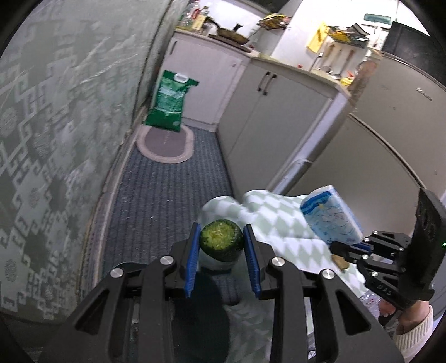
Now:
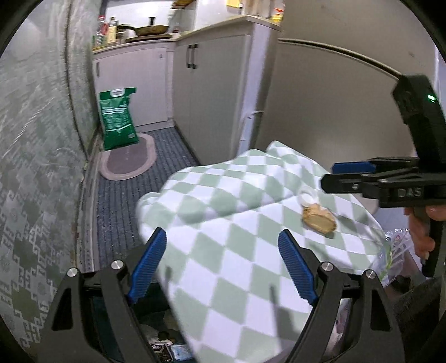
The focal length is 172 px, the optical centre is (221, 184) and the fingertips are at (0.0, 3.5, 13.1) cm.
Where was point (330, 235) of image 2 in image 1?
[342, 271]
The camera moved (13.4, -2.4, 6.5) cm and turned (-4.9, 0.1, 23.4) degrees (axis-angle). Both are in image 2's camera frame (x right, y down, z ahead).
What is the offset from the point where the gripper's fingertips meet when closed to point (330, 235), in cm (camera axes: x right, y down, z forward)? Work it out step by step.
Same point in image 1: (342, 271)
Lens distortion: too large to triangulate
Depth: about 17.4 cm
Right of the camera: about 13.4 cm
Down from the camera: about 6.3 cm
From the fingertips = (right, down, depth) - fingertips = (13.4, 6.3, 17.4) - (0.0, 3.5, 13.1) = (13.4, 2.8, 4.3) cm
Between the fingers? no
